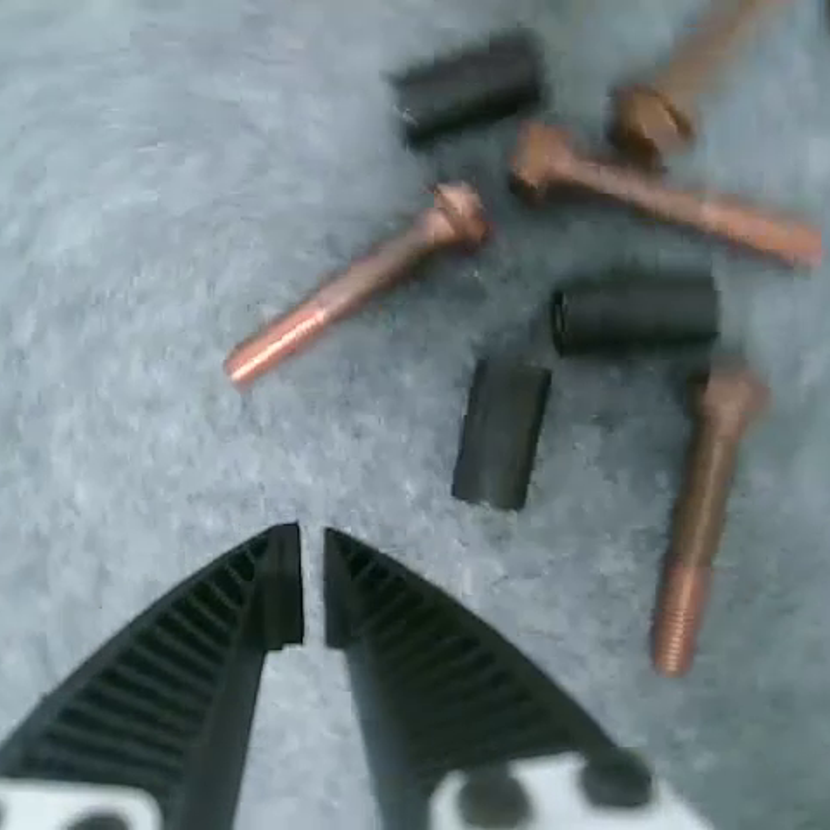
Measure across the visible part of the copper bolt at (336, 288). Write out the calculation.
Physical size ≈ 7.2 cm
Opposite edges: (230, 354), (479, 201)
Size in pixels = √((479 - 230)² + (354 - 201)²) = 292 px
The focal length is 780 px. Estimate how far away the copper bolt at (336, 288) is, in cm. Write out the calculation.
Depth = focal length · physical size / size in pixels = 780 · 7.2 / 292 = 19.2 cm
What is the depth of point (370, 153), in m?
0.20
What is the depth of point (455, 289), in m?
0.20
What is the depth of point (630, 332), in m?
0.18
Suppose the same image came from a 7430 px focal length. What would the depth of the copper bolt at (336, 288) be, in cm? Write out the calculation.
Depth = focal length · physical size / size in pixels = 7430 · 7.2 / 292 = 183.2 cm
